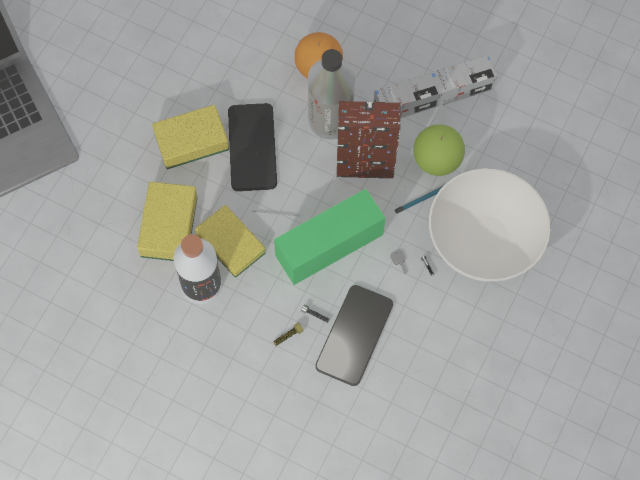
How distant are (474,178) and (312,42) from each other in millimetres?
330

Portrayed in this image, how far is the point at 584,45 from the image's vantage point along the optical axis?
2.078 metres

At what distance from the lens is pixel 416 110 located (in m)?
2.022

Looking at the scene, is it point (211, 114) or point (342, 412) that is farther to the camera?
point (211, 114)

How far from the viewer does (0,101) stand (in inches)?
79.65

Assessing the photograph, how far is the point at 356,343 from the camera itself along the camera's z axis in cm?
188.5

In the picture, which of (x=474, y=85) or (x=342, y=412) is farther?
(x=474, y=85)

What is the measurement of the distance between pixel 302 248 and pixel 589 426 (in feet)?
1.594

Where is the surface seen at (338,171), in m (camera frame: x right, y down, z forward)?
(0.028, -0.105, 1.971)

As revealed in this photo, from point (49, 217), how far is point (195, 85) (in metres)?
0.313

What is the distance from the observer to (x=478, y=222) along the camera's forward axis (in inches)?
77.19

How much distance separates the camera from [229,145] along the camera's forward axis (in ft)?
6.574

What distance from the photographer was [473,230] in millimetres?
1956

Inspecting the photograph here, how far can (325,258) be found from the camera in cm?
190.0

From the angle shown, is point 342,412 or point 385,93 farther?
point 385,93

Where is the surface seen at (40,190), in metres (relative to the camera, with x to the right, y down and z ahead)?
(-0.430, -0.076, 1.982)

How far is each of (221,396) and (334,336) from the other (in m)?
0.186
